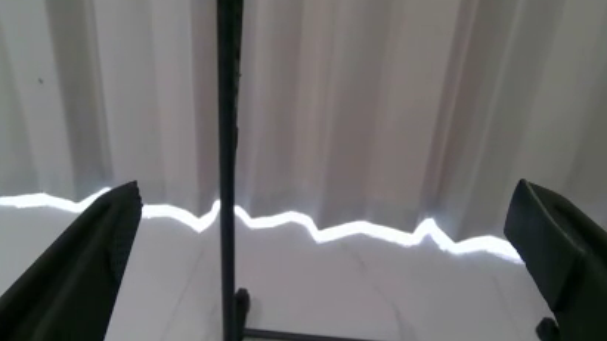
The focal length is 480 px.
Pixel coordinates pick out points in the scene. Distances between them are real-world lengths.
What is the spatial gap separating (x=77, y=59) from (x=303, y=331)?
2.847ft

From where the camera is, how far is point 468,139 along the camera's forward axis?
1217 mm

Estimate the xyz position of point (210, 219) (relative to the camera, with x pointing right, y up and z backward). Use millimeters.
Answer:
(-269, -142, -1379)

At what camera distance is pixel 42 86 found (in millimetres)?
1229

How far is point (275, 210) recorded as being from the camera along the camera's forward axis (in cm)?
141.6

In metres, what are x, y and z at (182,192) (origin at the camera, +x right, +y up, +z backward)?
(-0.347, -0.065, -1.368)

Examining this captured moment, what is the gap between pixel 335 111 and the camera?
121.6 cm

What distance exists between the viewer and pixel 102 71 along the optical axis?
3.980ft

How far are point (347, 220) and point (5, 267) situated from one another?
90.4 cm

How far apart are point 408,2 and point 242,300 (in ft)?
2.516

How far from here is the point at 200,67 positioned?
1.192 meters

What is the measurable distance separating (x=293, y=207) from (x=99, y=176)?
0.567 m

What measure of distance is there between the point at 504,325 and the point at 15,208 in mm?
1345

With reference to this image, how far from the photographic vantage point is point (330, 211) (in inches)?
54.01

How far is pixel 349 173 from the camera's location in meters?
1.292

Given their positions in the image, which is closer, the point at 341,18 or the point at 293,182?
the point at 341,18

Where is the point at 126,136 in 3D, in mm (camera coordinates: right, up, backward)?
(-478, 90, -1292)

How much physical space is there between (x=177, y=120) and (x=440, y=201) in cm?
73.5

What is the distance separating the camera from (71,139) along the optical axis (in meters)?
1.294
